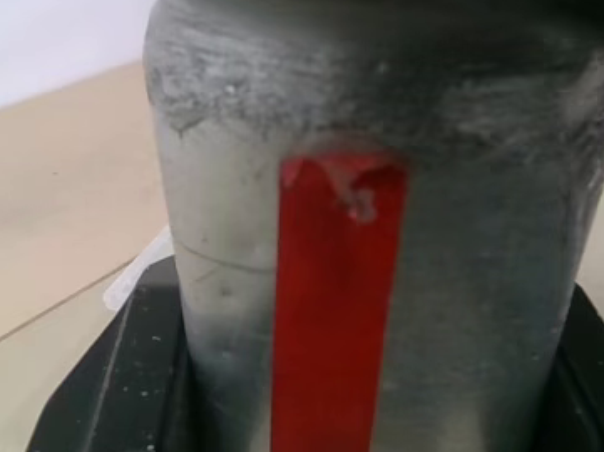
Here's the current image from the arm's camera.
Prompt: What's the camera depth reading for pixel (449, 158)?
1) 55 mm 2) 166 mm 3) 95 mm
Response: 1) 55 mm

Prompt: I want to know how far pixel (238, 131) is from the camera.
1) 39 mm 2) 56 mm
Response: 2) 56 mm

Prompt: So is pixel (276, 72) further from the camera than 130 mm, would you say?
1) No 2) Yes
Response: 1) No

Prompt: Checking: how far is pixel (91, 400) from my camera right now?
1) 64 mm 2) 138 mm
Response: 1) 64 mm

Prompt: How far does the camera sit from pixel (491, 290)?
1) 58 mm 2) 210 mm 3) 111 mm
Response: 1) 58 mm

